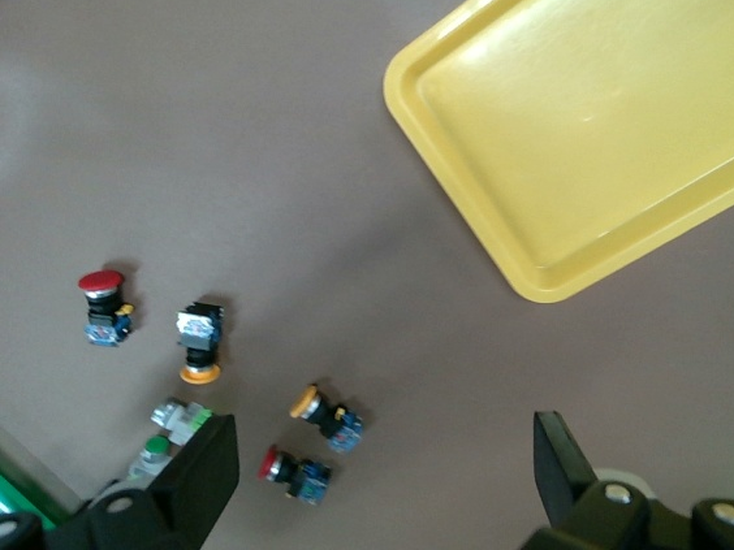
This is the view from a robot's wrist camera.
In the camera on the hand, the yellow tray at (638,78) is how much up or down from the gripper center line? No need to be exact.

Estimate: 17cm up.

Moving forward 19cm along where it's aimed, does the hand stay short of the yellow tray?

Yes.

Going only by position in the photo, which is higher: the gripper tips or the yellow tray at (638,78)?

In the photo, the yellow tray at (638,78) appears higher than the gripper tips.

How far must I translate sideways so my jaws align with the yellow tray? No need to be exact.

Maybe 20cm to the right.

